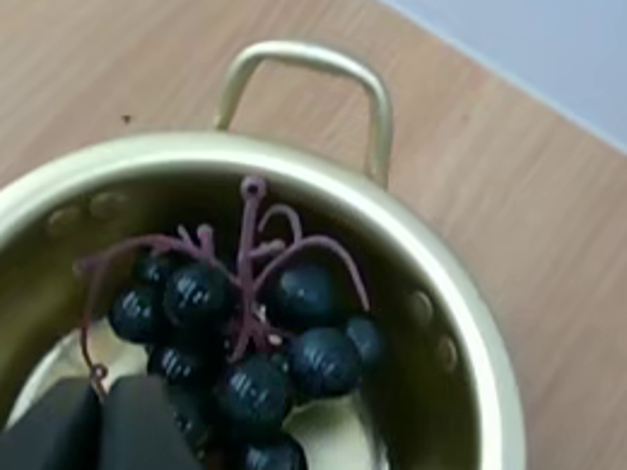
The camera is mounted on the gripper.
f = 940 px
Taking 20 inches as the threshold, is pixel [317, 109] beyond it from the camera? True or false?
Answer:
False.
Give me the range from the camera to pixel [408, 353]. A rough figure will do.
Answer:
11 inches.
Between pixel [54, 273] and pixel [317, 109], what's the distance? A rough figure will do.
Answer:
5 inches.
How far off is pixel [44, 225] from whoever took this picture? A rough figure will do.
Answer:
11 inches.
Looking at this photo, would you say pixel [54, 273] is nearer to the camera than pixel [119, 44]? True or false?
Answer:
True.
How much is the distance from pixel [119, 44] to pixel [606, 194]? A rough figure will do.
Answer:
8 inches.
Where along the depth axis is pixel [606, 194], counting from the camera? A rough figure will do.
Answer:
15 inches.
